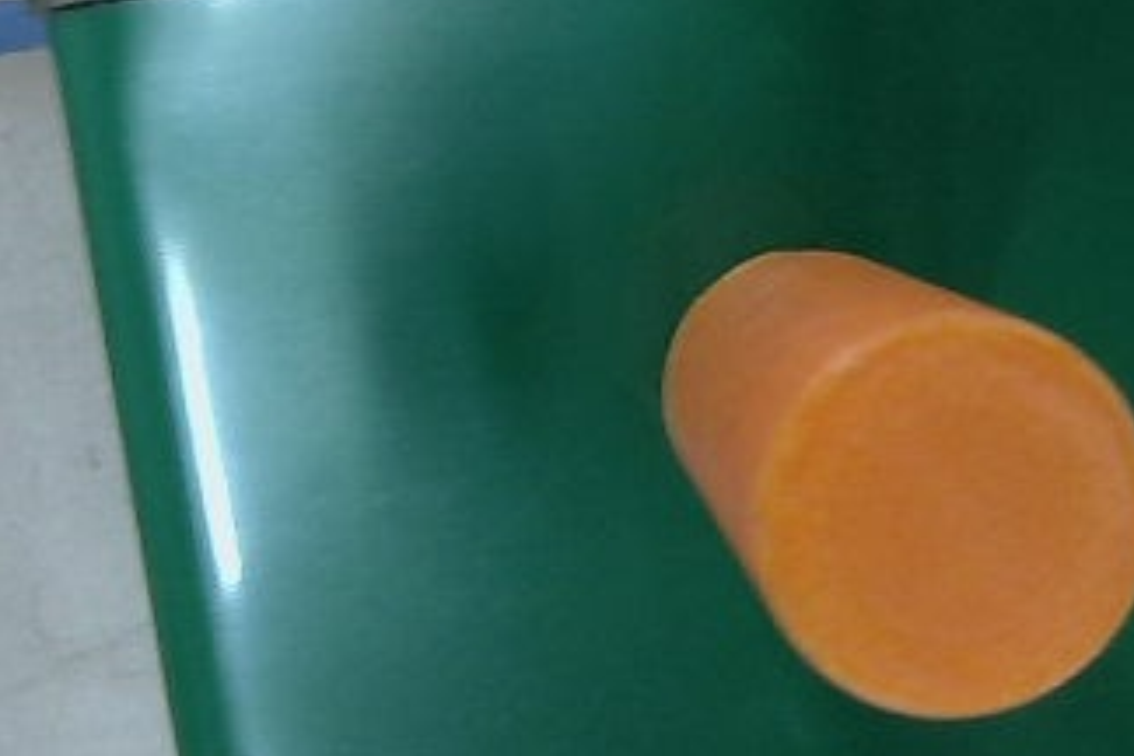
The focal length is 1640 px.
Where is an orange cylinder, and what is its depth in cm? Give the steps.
Pixel: (908, 488)
Opposite edges: (742, 569), (1092, 363)
Size in the image = sqrt((1092 - 742)^2 + (569 - 363)^2) = 406 px
True size ≈ 4.2 cm
Depth = focal length * true size / size in the image = 1640 * 4.2 / 406 = 17.0 cm
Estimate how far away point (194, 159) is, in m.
0.221
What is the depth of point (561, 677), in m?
0.233
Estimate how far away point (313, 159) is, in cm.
22.2
